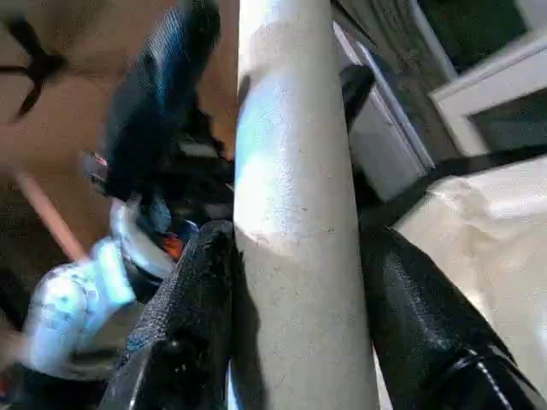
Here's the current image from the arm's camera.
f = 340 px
- Is point <290, 252> less than 50 mm out from the lens?
a) No b) Yes
- a
- Say the depth of the leg near <295, 214>.
a) 91 mm b) 54 mm
- a
- What is the depth value of point <294, 178>?
a) 52 mm b) 95 mm c) 175 mm
- b
- the depth at point <293, 205>?
a) 137 mm b) 92 mm
- b
- Estimate depth: point <273, 304>.
a) 84 mm b) 149 mm
- a
- distance from camera to point <252, 266>?
a) 239 mm b) 146 mm c) 55 mm d) 89 mm
- d
- How far off is point <300, 331> from whoever took this picture?
a) 178 mm b) 82 mm c) 390 mm d) 37 mm
- b
- What's the spatial distance between point <273, 304> and the leg near <295, 214>?
a) 24 mm b) 48 mm
- a
